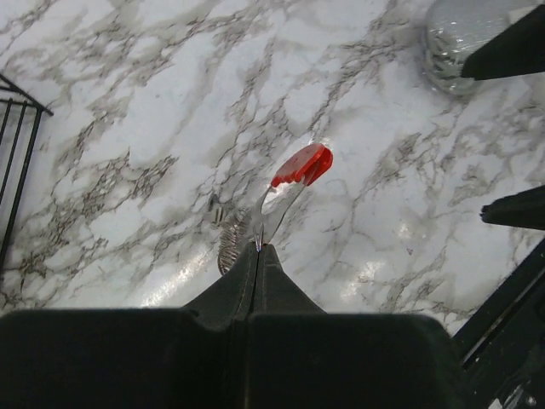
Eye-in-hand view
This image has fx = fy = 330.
Depth of the spot at pixel 54,242 from the viewer in m? Roughly is fine. 0.37 meters
How far is it from the spot at pixel 8,282 over to the spot at pixel 207,176 in m? Roughly is fine. 0.24 meters
What is the depth value of the spot at pixel 328,101 in m? Roughly is fine. 0.42 meters
What's the depth of the spot at pixel 121,258 in this frame in m? Roughly is fine. 0.37 meters
What depth would a depth sensor at the camera report for the spot at pixel 73,142 in m? Roughly is fine. 0.38 meters
What distance separates the spot at pixel 8,282 from the camera in m? Roughly is fine. 0.35 meters
The spot at pixel 207,176 closer than 0.76 meters to the lens? yes
